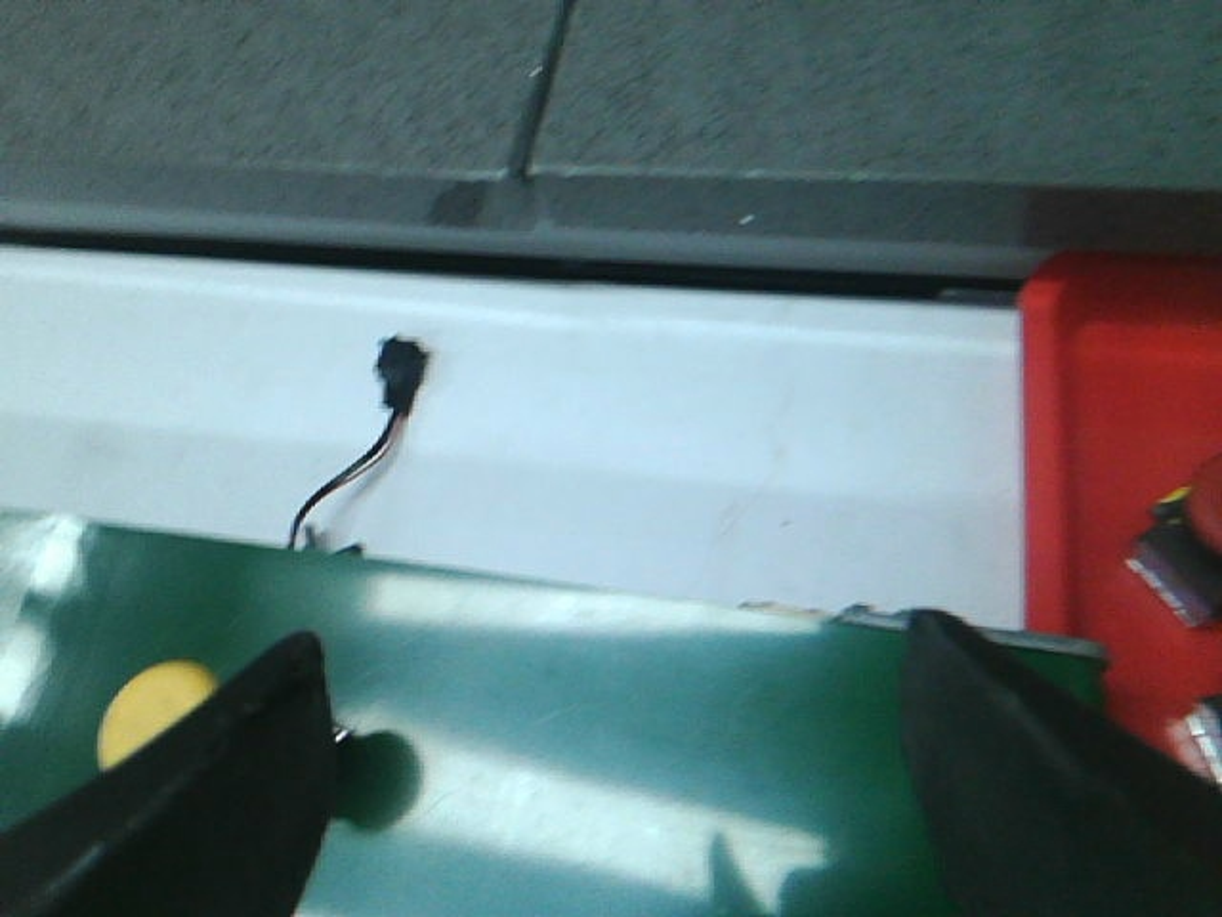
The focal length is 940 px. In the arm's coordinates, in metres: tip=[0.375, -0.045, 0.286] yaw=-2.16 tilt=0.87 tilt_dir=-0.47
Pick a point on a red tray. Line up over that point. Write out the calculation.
Red tray: at (1121, 333)
Going straight down, the gripper lands at: (727, 852)
Gap right in the image ≈ 0.178 m
Gap up in the image ≈ 0.200 m
Image right, in the arm's axes = (cos(yaw), sin(yaw)) = (cos(-2.16), sin(-2.16)) = (-0.556, -0.831)
Image up, in the arm's axes = (-sin(yaw), cos(yaw)) = (0.831, -0.556)
Move = gap right × image right + gap up × image up = 0.178 × (-0.556, -0.831) + 0.200 × (0.831, -0.556) = (0.067, -0.259) m
Target = tip + move = (0.375, -0.045) + (0.067, -0.259) = (0.442, -0.304) m
Distance to move = √(0.067² + (-0.259)²) = 0.268 m
Lined up before moving (within 0.02 m)? 0.268 ≥ 0.02, so no
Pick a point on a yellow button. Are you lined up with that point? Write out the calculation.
Yellow button: at (176, 686)
Going straight down, the gripper lands at: (727, 852)
Gap right in the image ≈ -0.160 m
Gap up in the image ≈ 0.047 m
Image right, in the arm's axes = (cos(yaw), sin(yaw)) = (cos(-2.16), sin(-2.16)) = (-0.556, -0.831)
Image up, in the arm's axes = (-sin(yaw), cos(yaw)) = (0.831, -0.556)
Move = gap right × image right + gap up × image up = -0.160 × (-0.556, -0.831) + 0.047 × (0.831, -0.556) = (0.128, 0.107) m
Target = tip + move = (0.375, -0.045) + (0.128, 0.107) = (0.503, 0.062) m
Distance to move = √(0.128² + 0.107²) = 0.167 m
Lined up (within 0.02 m)? 0.167 ≥ 0.02, so no
